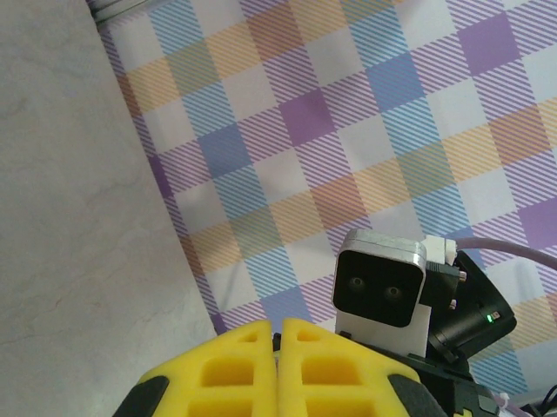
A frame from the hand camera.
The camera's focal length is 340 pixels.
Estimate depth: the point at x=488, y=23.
Roughly 0.613 m
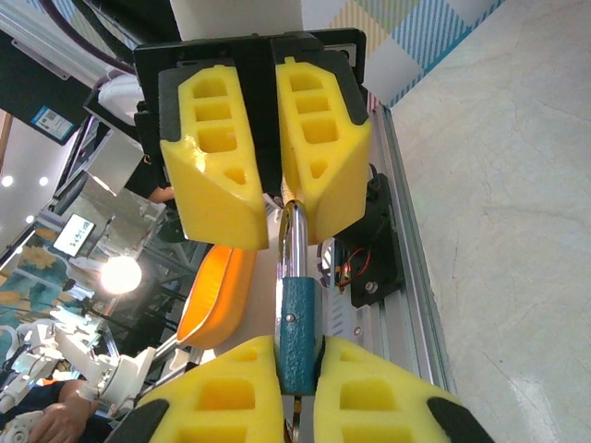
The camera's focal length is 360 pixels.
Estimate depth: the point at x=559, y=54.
Roughly 0.363 m
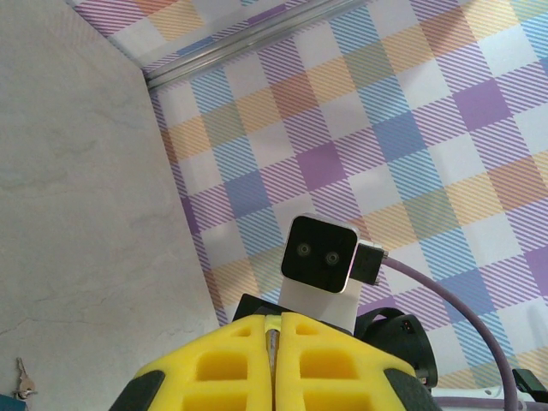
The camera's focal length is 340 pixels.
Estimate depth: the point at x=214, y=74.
Roughly 0.799 m
